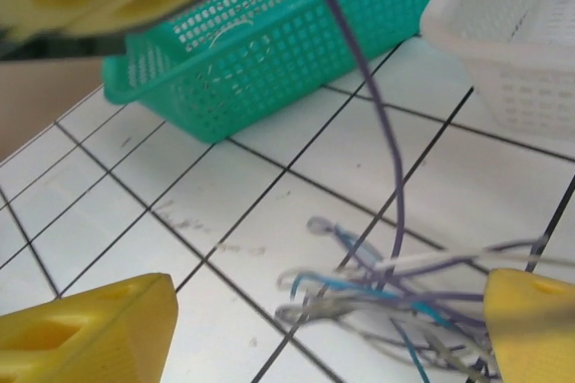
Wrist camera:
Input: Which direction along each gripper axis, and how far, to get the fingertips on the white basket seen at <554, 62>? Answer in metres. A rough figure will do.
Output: right by 0.11 m, up by 0.02 m, forward by 0.12 m
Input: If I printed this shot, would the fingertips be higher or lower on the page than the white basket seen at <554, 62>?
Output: lower
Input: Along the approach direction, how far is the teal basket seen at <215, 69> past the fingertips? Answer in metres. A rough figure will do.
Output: 0.26 m
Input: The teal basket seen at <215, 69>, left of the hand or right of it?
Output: left
